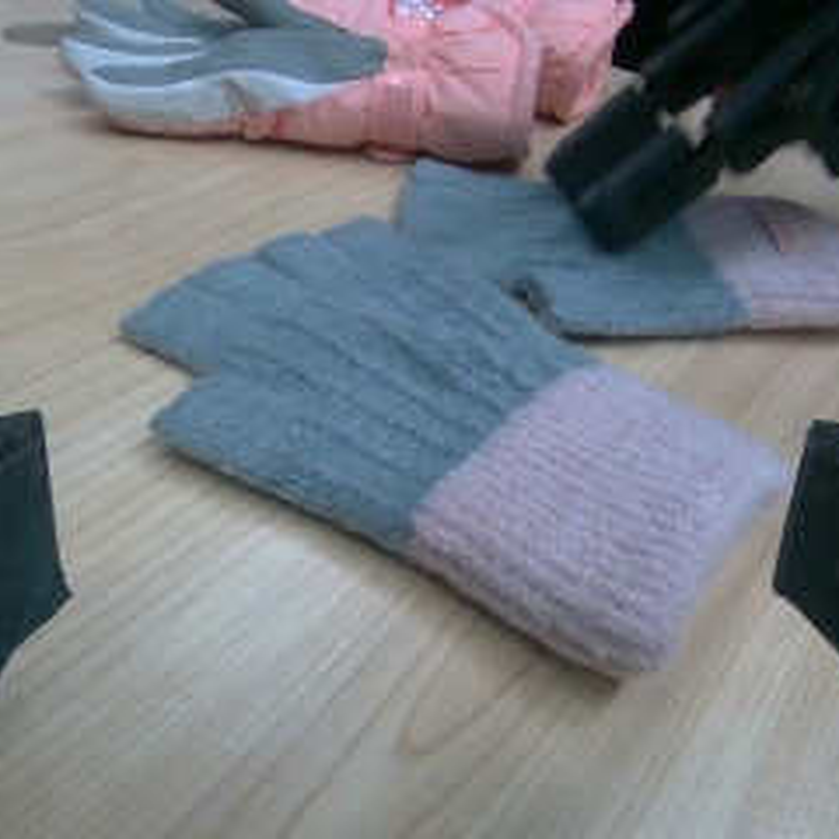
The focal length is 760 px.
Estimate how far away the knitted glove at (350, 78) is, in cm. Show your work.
True size ≈ 18.9 cm
Edge pixels: (70, 67), (531, 86)
Apparent size = √((531 - 70)² + (86 - 67)²) = 461 px
Distance = focal length · true size / apparent size = 760 · 18.9 / 461 = 31.2 cm
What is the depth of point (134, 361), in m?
0.202
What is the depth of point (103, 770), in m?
0.121
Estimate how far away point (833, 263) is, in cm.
24.9
